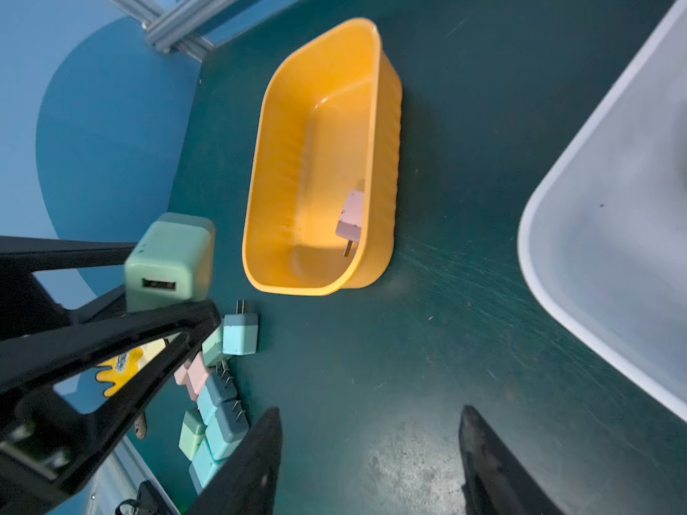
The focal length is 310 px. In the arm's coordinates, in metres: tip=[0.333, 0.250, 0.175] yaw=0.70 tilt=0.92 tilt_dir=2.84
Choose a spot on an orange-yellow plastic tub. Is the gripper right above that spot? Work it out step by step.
Orange-yellow plastic tub: pixel (328, 139)
Where the gripper would land: (501, 386)
Offset right in the picture ≈ -0.168 m
Offset up in the picture ≈ 0.252 m
Picture right, in the arm's axes = (cos(yaw), sin(yaw)) = (cos(0.70), sin(0.70)) = (0.765, 0.644)
Picture up, in the arm's axes = (-sin(yaw), cos(yaw)) = (-0.644, 0.765)
Move = offset right × picture right + offset up × picture up = -0.168 × (0.765, 0.644) + 0.252 × (-0.644, 0.765) = (-0.291, 0.085) m
Goal = tip + move = (0.333, 0.250) + (-0.291, 0.085) = (0.042, 0.335) m
Distance to move = √((-0.291)² + 0.085²) = 0.303 m
Lined up (within 0.02 m)? 0.303 ≥ 0.02, so no
